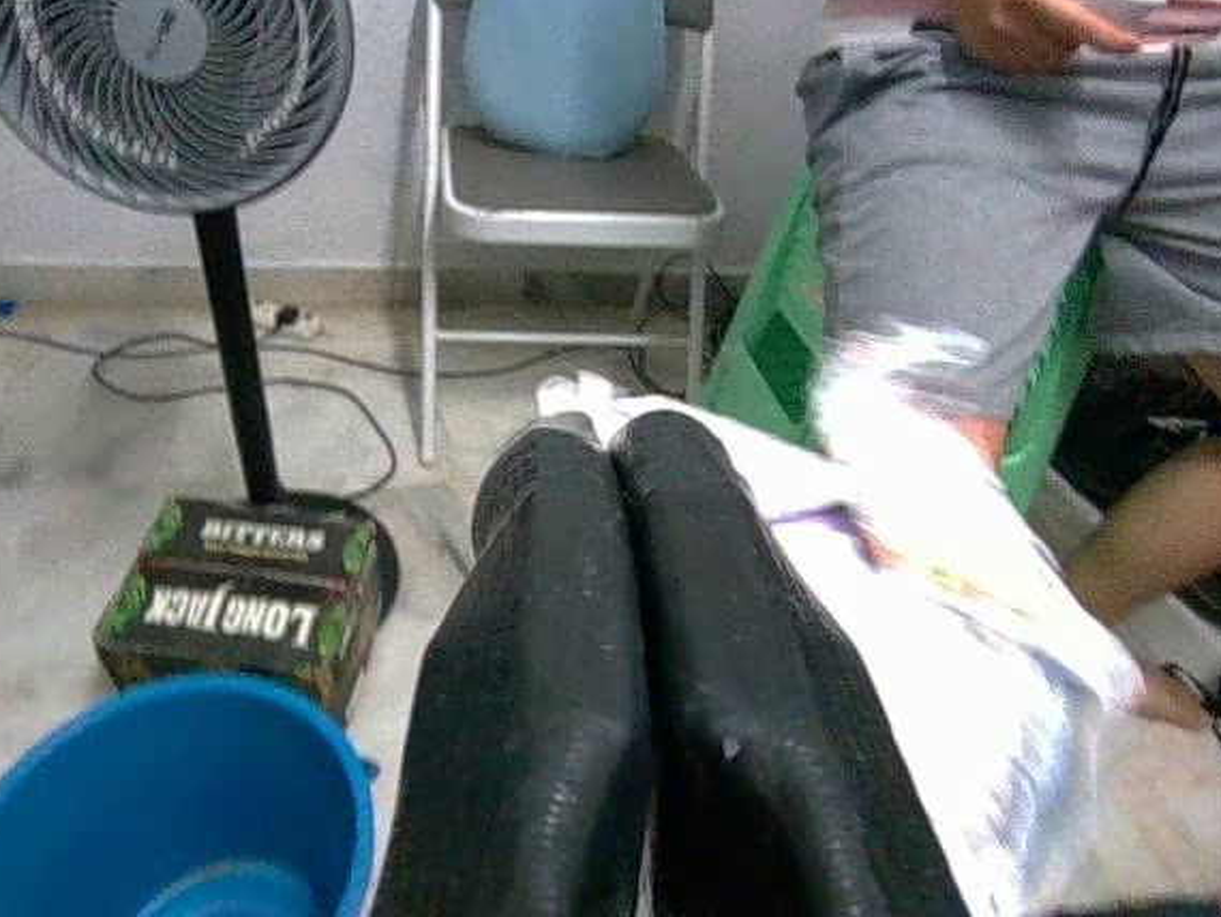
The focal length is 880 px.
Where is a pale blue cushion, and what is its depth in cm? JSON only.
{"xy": [588, 33], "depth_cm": 117.4}
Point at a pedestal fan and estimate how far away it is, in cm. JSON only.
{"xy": [155, 33], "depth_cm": 61.2}
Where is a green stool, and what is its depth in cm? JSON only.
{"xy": [774, 339], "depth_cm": 100.1}
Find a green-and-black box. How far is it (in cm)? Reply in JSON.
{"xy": [270, 594], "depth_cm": 88.3}
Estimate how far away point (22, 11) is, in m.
0.594
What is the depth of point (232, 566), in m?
0.902
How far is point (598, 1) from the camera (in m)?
1.164
